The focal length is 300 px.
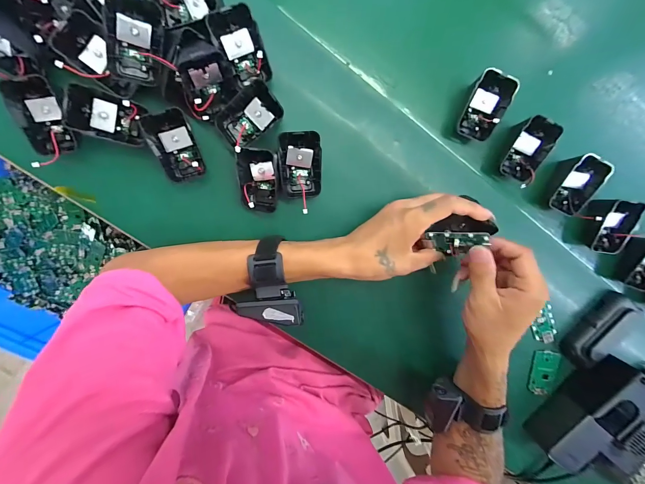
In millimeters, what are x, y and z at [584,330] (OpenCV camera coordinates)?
(348, 118, 399)

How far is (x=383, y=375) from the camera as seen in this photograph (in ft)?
1.319

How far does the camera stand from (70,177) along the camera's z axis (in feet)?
1.045

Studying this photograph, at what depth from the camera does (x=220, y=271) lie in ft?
0.986

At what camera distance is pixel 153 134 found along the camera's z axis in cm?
30.3

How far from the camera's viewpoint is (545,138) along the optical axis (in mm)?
351

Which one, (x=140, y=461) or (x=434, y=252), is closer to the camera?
(x=140, y=461)

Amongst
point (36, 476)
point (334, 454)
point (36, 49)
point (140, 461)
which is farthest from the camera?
point (334, 454)

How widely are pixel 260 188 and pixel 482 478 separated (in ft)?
1.399

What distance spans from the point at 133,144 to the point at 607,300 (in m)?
0.629

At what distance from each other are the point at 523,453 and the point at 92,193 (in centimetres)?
67.6

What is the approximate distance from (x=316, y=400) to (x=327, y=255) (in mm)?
248

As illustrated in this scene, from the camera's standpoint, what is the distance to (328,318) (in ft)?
1.372

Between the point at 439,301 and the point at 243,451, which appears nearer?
the point at 243,451

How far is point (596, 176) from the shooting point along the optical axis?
362 millimetres

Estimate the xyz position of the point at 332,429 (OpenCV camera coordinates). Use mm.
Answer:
(13, 252, 404)

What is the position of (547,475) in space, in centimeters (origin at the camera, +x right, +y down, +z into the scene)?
(32.4, 33.6, 43.2)

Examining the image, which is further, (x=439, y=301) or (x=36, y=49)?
(x=439, y=301)

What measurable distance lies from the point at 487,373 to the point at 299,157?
1.003 feet

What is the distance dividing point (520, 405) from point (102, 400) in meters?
0.519

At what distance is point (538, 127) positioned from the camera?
0.339 metres

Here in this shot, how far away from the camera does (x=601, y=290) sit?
1.342 ft

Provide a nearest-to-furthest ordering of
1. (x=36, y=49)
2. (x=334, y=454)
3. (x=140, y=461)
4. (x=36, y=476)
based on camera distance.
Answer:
(x=36, y=476) → (x=140, y=461) → (x=36, y=49) → (x=334, y=454)
